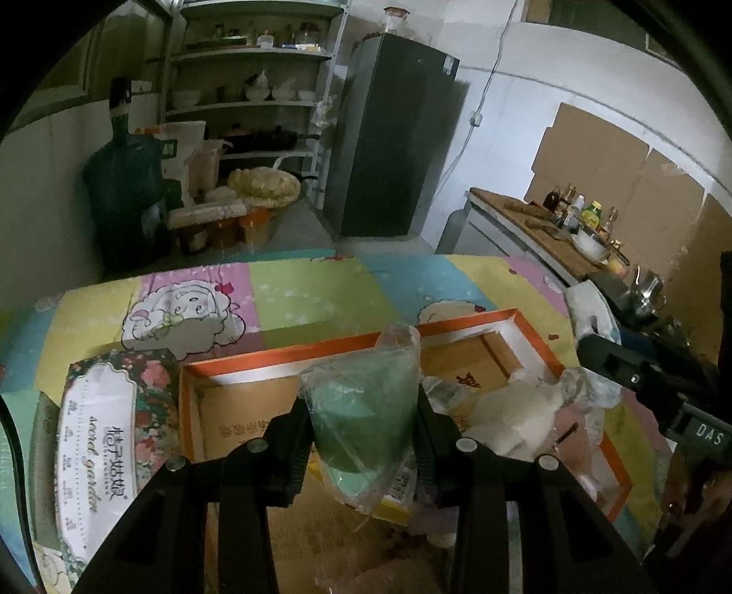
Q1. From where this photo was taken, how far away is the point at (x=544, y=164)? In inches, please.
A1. 43.0 in

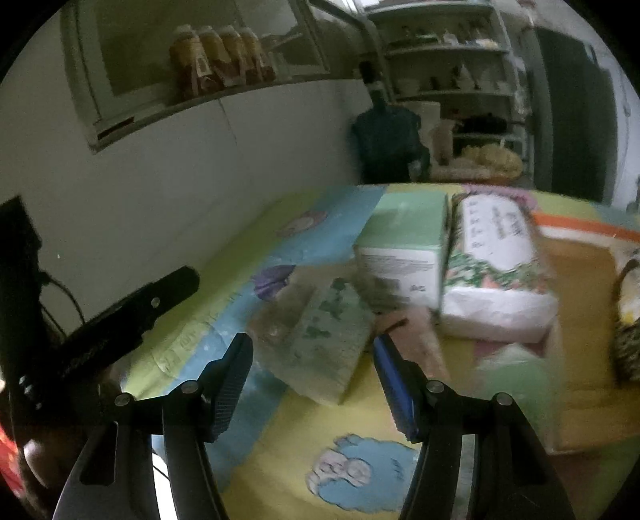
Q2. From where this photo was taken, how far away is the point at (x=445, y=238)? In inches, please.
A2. 6.1 in

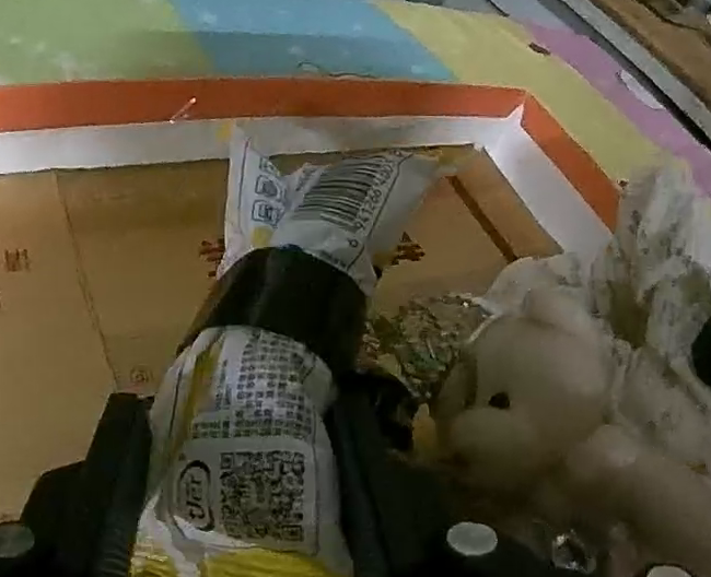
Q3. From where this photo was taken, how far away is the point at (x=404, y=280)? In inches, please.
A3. 8.3 in

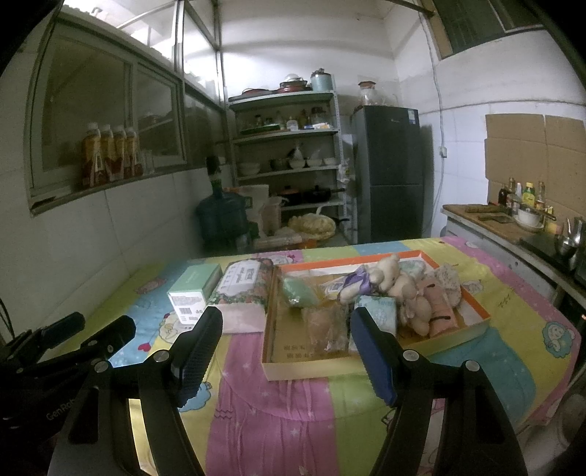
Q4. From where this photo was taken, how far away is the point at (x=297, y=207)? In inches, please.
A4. 81.3 in

